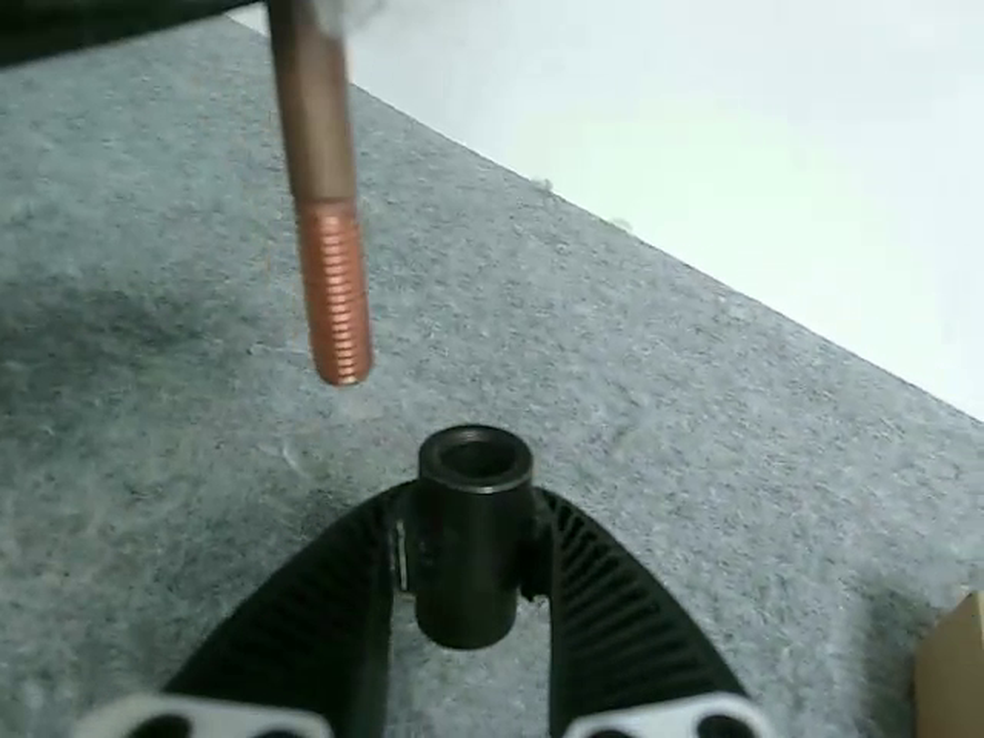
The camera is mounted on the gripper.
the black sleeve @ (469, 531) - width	2.6 cm
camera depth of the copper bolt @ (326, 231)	9.8 cm
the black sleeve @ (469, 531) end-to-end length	3.9 cm
